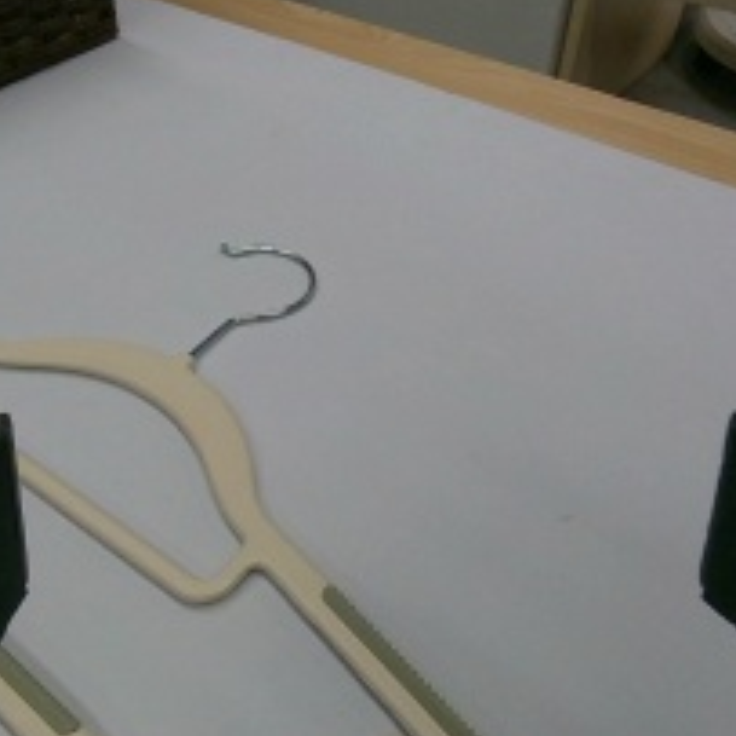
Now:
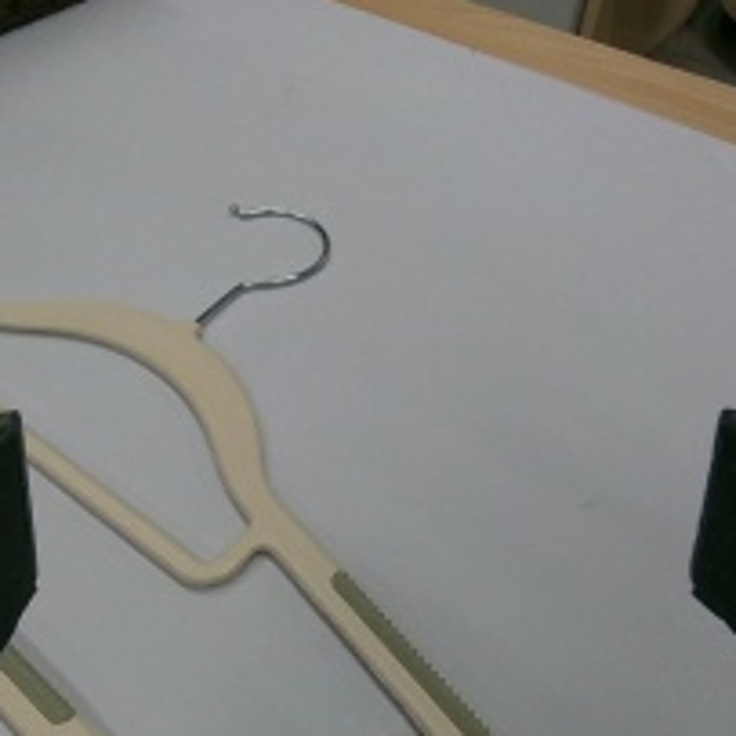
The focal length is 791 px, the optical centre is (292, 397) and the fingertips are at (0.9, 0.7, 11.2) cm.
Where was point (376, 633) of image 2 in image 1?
[366, 643]
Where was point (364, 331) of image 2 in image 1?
[351, 360]
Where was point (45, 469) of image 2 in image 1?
[46, 496]
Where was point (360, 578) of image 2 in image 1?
[350, 592]
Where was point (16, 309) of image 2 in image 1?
[18, 347]
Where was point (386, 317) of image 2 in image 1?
[372, 346]
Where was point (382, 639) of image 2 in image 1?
[372, 650]
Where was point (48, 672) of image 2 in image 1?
[53, 686]
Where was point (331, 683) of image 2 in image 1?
[323, 691]
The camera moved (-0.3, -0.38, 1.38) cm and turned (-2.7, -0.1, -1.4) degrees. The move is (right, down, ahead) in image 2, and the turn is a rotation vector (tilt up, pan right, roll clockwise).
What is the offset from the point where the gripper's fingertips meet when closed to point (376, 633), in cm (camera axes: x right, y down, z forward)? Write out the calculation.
Same point in image 1: (366, 643)
Lens distortion: small
Corrected for the turn = (366, 643) rotated by (2.7, 0.1, 1.4) degrees = (361, 604)
Parallax in y = 604 − 633 = -29 px
Pixels from centre = 604 − 397 = 207 px
Depth = (focal length × move down − pixels from centre × move ahead) ÷ parallax = (791 × (-0.38) − 207 × 1.38) ÷ (-29) = (-300.58 − 285.66) ÷ (-29) = -586.24 ÷ (-29) = 20.2 cm
Right of the camera = (x − centre x) × depth ÷ focal length = (376 − 292) × 20.2 ÷ 791 = 2.1 cm
Down from the camera = (y − centre y) × depth ÷ focal length = (633 − 397) × 20.2 ÷ 791 = 6.0 cm
Offset = (right, down, depth) − fingertips = (2.1, 6.0, 20.2) − (0.9, 0.7, 11.2) = (1.2, 5.3, 9.0) cm
If I closed now, would that point be between the fingertips? no
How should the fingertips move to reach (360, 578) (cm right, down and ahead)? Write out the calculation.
Same point in image 1: (350, 592)
Lens distortion: small
Corrected for the turn = (350, 592) rotated by (2.7, 0.1, 1.4) degrees = (346, 554)
Parallax in y = 554 − 578 = -24 px
Pixels from centre = 554 − 397 = 157 px
Depth = (focal length × move down − pixels from centre × move ahead) ÷ parallax = (791 × (-0.38) − 157 × 1.38) ÷ (-24) = (-300.58 − 216.66) ÷ (-24) = -517.24 ÷ (-24) = 21.6 cm
Right of the camera = (x − centre x) × depth ÷ focal length = (360 − 292) × 21.6 ÷ 791 = 1.9 cm
Down from the camera = (y − centre y) × depth ÷ focal length = (578 − 397) × 21.6 ÷ 791 = 4.9 cm
Offset = (right, down, depth) − fingertips = (1.9, 4.9, 21.6) − (0.9, 0.7, 11.2) = (1.0, 4.2, 10.4) cm
If I closed now, would that point be between the fingertips? no
